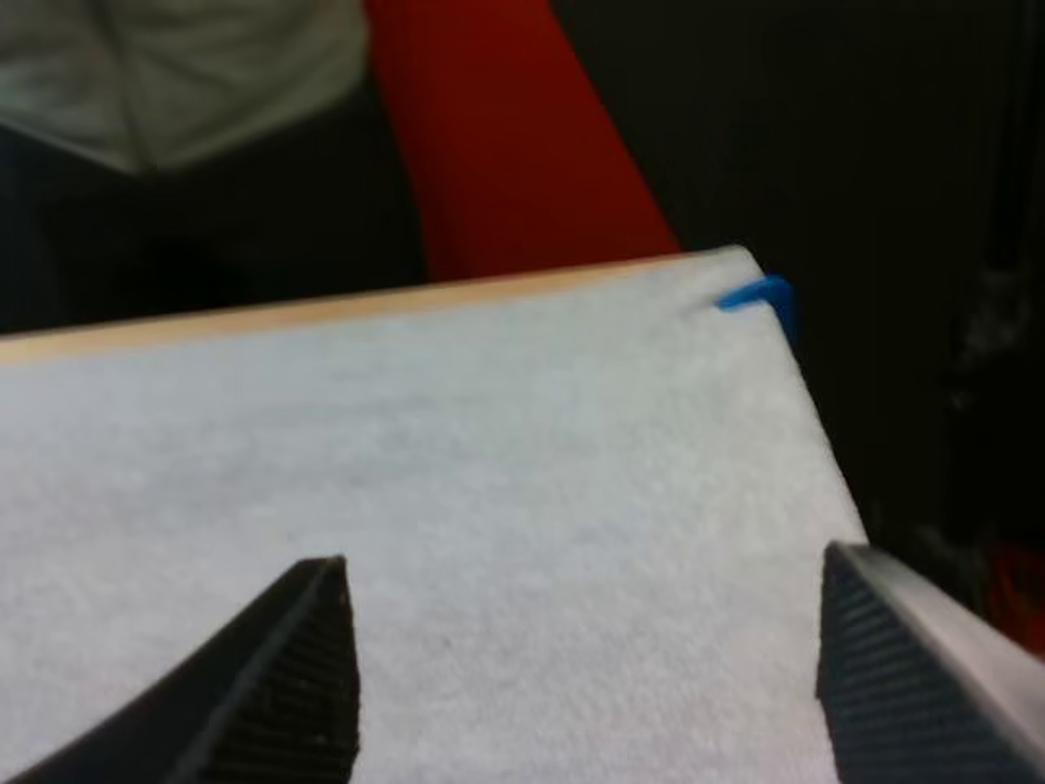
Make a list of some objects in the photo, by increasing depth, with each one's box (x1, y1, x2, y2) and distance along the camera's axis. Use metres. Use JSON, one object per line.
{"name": "blue plastic clip", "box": [715, 274, 797, 350], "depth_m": 0.733}
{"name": "red cloth", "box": [367, 0, 679, 279], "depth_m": 0.947}

